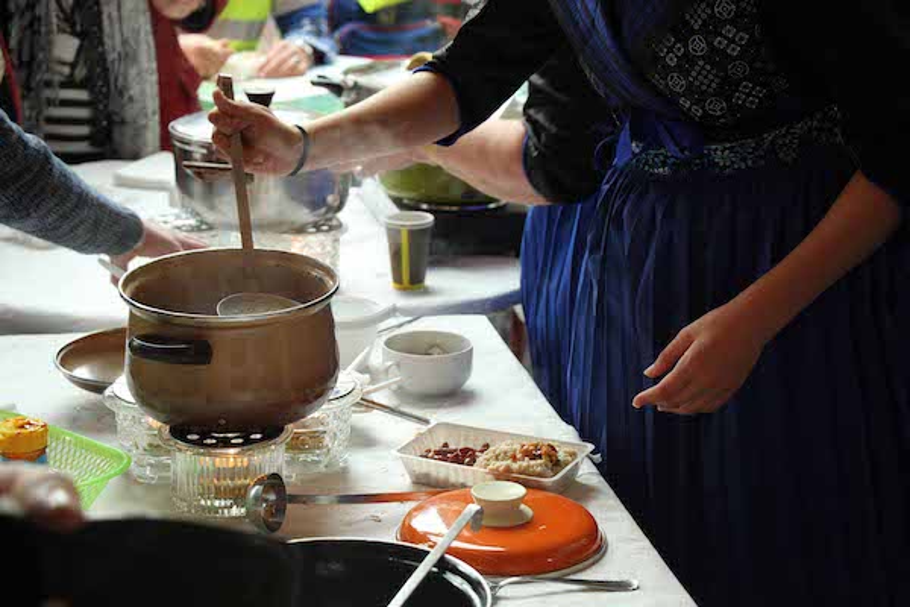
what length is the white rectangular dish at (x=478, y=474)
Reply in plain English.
About 0.20 m.
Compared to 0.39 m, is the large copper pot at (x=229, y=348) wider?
nope
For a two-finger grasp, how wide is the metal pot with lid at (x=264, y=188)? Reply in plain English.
I'd estimate 0.26 m.
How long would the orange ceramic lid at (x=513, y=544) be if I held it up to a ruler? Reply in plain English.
Probably 0.20 m.
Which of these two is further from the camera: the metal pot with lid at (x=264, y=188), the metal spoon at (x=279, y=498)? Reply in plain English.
The metal pot with lid sits farther back.
